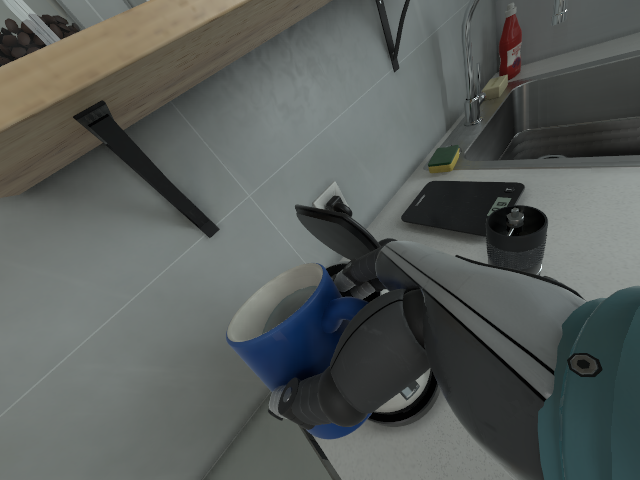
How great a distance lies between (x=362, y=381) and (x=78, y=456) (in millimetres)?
577

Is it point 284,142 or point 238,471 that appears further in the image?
point 238,471

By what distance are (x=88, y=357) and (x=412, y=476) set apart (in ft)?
1.61

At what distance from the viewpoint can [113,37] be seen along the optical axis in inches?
5.49

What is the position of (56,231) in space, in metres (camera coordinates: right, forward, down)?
(-0.343, 0.293, -0.011)

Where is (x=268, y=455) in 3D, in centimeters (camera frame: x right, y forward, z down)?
(-11.1, 48.4, 46.5)

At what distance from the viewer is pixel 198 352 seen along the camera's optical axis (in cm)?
44.4

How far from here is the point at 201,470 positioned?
0.51 meters

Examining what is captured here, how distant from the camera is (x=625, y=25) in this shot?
2.290ft

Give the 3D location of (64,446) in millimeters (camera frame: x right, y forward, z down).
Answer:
(-396, 348, 320)

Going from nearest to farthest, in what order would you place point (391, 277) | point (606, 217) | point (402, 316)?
point (402, 316) < point (391, 277) < point (606, 217)

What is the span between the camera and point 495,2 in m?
0.83

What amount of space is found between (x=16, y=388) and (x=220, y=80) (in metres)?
0.53

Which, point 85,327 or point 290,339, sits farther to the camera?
point 85,327

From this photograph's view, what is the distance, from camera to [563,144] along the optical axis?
0.75 metres

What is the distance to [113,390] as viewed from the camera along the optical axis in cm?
37.1

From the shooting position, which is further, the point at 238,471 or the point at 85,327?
the point at 238,471

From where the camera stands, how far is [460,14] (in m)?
0.72

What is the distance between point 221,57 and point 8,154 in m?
0.24

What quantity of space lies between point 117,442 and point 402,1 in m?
1.11

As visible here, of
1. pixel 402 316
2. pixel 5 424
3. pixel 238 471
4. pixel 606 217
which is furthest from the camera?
pixel 238 471

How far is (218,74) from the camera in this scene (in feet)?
1.19

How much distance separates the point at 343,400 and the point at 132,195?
0.40 m
